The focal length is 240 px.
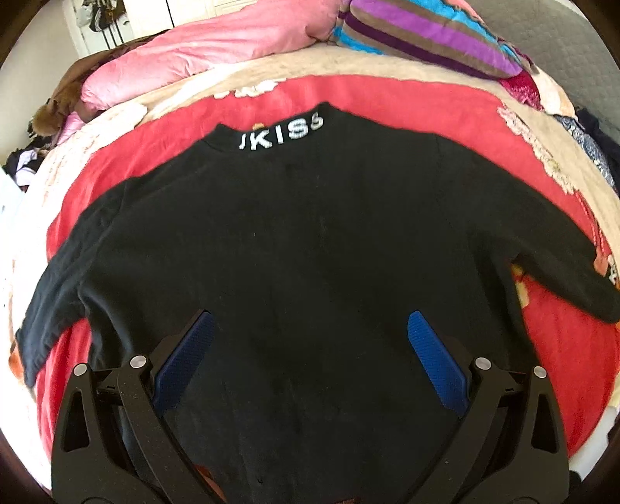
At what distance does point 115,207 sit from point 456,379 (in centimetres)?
31.5

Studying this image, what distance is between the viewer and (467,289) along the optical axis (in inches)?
5.62

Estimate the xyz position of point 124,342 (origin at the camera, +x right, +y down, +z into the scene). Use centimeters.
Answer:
(-14.7, 7.6, 13.6)

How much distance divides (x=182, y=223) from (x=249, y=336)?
116 mm

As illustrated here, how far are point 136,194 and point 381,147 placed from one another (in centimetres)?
26.7

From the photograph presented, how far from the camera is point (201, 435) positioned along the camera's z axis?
0.358ft

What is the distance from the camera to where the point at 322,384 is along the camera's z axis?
0.13 m

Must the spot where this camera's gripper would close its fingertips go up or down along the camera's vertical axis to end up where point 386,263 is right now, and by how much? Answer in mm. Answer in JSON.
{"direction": "up", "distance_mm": 24}

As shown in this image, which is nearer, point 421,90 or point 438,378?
point 438,378

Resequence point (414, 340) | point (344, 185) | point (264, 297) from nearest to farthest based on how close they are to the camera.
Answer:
point (414, 340) < point (264, 297) < point (344, 185)

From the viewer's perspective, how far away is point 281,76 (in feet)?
1.24

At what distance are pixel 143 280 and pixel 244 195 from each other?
0.11 metres

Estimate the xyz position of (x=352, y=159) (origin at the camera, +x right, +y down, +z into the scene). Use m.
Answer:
(0.040, -0.082, 0.210)

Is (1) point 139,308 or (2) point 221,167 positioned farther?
(2) point 221,167

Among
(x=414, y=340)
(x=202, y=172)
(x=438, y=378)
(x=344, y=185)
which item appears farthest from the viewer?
(x=202, y=172)

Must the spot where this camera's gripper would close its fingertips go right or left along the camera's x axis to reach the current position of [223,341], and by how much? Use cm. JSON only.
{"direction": "left", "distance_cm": 5.7}

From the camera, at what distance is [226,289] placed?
0.16 meters

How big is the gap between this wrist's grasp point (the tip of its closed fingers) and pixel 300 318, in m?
0.02

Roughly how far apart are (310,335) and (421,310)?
0.243 ft

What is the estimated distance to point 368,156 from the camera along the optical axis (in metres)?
0.21

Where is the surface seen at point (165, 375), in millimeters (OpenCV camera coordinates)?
(-48, 43, 61)

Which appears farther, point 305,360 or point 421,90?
point 421,90

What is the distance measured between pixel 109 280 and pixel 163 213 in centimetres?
8.3

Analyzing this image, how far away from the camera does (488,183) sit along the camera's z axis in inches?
7.50

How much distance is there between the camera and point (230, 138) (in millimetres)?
236

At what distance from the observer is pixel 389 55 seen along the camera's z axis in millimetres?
460

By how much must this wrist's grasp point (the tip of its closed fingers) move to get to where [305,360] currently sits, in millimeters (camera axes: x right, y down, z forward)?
(-2, 34, 4)
